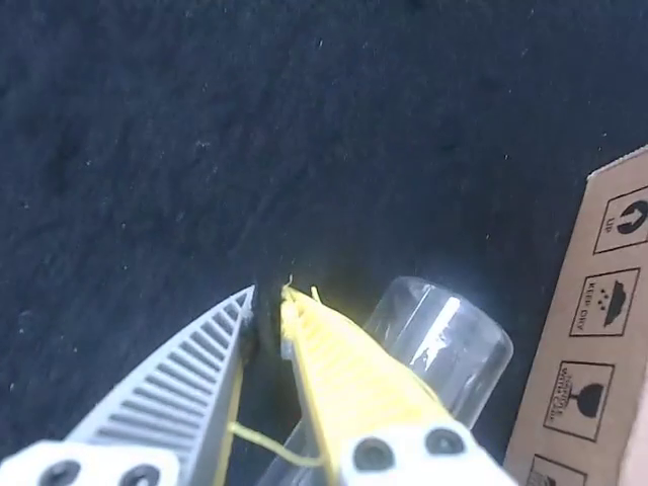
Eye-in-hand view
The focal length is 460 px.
The front-to-back separation from the surface at 189,459 back to the surface at 459,274 is 9.6cm.
The image puts the surface at 203,284 at a depth of 15.7cm.
The difference in camera distance, the surface at 229,312 minus the surface at 369,427, is 4.0cm.
The range from the camera to the surface at 493,244 is 17.7cm.
The surface at 189,459 and the surface at 369,427 sit about 3.1cm from each other.
As far as I can tell, the surface at 421,287 is 14.1cm from the camera.
